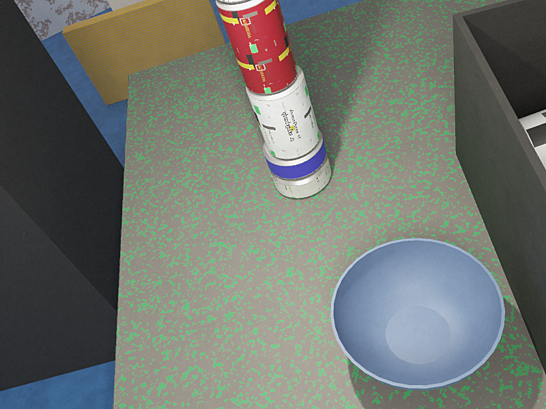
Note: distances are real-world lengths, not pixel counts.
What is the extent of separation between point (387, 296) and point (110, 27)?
5.811 ft

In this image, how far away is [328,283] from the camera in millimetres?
704

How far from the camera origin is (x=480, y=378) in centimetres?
58.5

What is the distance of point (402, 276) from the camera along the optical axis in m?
0.658

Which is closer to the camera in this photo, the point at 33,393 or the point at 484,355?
the point at 484,355

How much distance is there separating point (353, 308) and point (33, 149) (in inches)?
32.91

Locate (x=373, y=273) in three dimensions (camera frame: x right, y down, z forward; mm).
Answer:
(116, 80, 653)

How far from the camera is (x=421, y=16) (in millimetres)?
1010

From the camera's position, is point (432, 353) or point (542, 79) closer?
point (432, 353)

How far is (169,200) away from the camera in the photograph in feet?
2.865

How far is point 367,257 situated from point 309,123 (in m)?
0.196

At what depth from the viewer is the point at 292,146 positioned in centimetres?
73.8

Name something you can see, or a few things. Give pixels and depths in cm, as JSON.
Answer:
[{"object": "bowl", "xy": [418, 313], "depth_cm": 64.4}, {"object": "can", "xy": [286, 119], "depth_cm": 70.5}]

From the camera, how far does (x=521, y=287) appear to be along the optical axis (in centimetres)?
59.2

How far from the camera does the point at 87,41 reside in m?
2.109

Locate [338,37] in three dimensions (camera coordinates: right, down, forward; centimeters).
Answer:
(12.0, -30.5, 103.5)

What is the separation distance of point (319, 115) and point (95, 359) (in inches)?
38.65

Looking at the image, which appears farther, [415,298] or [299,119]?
[299,119]
